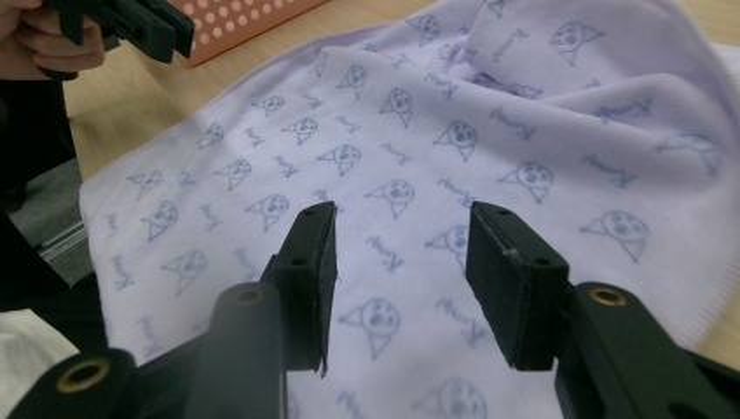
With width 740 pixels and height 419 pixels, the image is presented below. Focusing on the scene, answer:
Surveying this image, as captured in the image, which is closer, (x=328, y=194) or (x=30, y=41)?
(x=328, y=194)

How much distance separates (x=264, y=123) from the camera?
1.030 ft

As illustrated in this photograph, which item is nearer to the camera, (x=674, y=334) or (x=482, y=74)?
(x=674, y=334)

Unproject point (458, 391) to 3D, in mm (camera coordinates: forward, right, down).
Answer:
(160, 38, 78)

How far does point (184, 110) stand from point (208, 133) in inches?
2.27

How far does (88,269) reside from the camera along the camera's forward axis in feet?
3.75

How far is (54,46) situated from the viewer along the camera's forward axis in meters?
0.29

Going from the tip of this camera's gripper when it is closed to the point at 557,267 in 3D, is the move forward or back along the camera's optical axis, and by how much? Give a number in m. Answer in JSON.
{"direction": "back", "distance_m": 0.042}

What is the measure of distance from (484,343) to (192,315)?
15.4 cm

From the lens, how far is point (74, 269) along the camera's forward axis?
1.16m

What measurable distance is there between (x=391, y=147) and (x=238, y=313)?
214 millimetres

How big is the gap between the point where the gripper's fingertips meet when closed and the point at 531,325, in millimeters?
48

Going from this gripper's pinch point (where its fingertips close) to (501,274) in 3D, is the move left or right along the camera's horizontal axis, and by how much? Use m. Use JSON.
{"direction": "right", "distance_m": 0.020}

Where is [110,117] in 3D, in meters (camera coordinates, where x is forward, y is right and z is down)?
(0.373, -0.256, -0.090)

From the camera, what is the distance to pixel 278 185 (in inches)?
10.35

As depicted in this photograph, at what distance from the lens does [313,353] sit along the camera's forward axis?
0.08 meters

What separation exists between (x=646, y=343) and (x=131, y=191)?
1.071 feet

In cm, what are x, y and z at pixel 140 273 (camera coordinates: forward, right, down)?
(23.6, -14.3, 4.0)

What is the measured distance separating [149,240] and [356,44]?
25.4cm

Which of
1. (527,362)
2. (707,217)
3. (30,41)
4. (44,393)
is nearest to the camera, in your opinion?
(44,393)

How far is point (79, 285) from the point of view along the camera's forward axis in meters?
0.35

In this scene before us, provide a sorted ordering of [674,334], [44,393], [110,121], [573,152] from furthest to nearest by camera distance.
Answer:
[110,121] > [573,152] > [674,334] > [44,393]

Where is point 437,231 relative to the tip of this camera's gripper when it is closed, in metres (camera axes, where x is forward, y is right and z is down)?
(0.102, 0.029, 0.006)

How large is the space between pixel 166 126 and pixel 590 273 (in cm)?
34.7

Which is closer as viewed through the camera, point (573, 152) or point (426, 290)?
point (426, 290)

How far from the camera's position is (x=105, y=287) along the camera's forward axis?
0.23 metres

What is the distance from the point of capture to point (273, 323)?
0.06 meters
